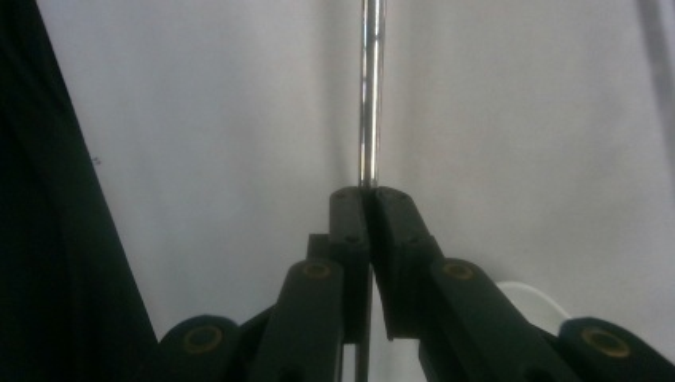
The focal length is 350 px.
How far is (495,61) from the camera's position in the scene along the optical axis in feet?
0.429

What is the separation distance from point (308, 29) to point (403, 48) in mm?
37

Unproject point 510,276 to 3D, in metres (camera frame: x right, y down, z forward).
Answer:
(0.070, 0.034, 0.139)

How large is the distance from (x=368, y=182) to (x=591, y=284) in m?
0.111

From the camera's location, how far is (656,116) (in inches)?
5.22

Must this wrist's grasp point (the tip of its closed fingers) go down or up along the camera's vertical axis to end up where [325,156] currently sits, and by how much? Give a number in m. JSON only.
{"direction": "up", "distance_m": 0.020}

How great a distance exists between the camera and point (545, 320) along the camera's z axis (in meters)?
0.140

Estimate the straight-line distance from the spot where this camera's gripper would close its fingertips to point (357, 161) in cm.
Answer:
2.9

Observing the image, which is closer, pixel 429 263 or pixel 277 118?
pixel 429 263

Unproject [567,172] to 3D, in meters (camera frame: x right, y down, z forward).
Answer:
(0.090, -0.007, 0.135)

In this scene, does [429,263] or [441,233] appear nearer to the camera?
[429,263]

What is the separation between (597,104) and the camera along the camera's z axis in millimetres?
132

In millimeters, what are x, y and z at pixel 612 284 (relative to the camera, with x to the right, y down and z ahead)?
(111, 38, 139)

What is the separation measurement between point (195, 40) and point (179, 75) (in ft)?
0.048

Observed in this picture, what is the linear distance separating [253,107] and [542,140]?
11.2 centimetres

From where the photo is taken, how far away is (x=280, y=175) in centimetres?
13.5

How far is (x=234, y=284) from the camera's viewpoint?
0.456ft

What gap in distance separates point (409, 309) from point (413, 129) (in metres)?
0.078

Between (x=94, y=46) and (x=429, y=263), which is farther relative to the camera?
(x=94, y=46)

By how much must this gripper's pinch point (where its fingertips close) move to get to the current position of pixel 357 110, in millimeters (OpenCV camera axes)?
(-1, -37, 20)

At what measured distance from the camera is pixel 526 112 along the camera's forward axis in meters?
0.133

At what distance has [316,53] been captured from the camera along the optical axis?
13.1 centimetres

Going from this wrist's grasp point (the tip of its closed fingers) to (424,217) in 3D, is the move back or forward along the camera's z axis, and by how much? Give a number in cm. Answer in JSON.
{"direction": "forward", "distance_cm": 2.4}

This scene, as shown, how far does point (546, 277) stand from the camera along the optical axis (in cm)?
13.9
